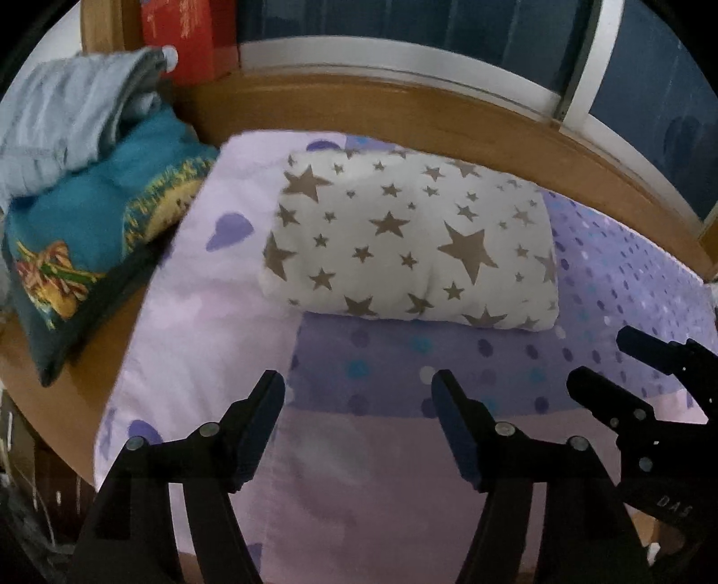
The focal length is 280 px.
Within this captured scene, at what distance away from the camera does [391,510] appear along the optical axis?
0.13 m

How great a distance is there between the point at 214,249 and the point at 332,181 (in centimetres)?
12.2

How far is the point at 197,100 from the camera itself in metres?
0.25

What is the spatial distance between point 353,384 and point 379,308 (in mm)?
52

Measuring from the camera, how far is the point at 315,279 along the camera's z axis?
164 millimetres

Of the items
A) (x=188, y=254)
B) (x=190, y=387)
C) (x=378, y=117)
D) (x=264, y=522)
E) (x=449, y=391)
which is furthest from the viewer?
(x=378, y=117)

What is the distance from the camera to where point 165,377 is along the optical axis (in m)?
0.16

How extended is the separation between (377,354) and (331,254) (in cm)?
7.3

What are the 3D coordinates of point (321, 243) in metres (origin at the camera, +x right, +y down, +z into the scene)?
(-0.023, -0.036, 0.166)

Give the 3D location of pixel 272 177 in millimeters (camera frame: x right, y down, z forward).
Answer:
(-89, -129, 255)

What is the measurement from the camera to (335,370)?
0.17m

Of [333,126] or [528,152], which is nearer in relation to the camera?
[528,152]

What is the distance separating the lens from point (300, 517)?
126 mm

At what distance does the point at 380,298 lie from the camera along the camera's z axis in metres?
0.17

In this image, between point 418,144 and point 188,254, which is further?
point 418,144

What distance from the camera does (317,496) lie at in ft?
0.44

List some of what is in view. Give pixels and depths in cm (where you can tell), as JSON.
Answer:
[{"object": "folded clothes", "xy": [80, 189]}, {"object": "sheet", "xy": [359, 472], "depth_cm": 14.3}, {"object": "star pillow", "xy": [404, 243], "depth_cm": 17.1}]

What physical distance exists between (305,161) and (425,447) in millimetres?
216
